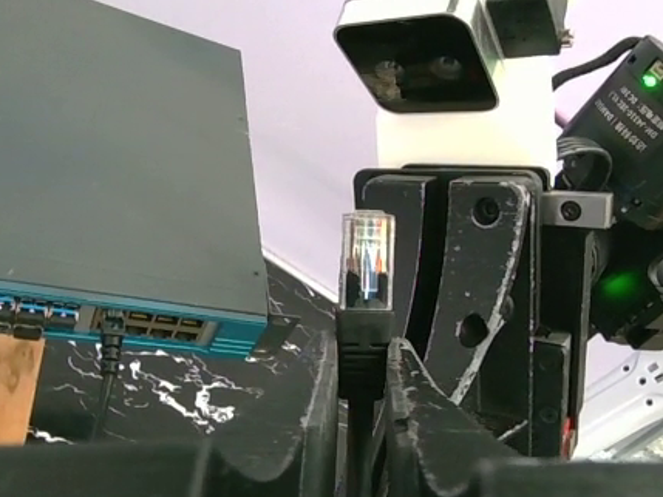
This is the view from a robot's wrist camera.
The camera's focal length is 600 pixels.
depth reading for point (5, 317): 30 cm.
more distant: point (62, 273) or point (235, 181): Point (235, 181).
depth reading for point (91, 232): 34 cm.
point (272, 60) range from camera: 80 cm.
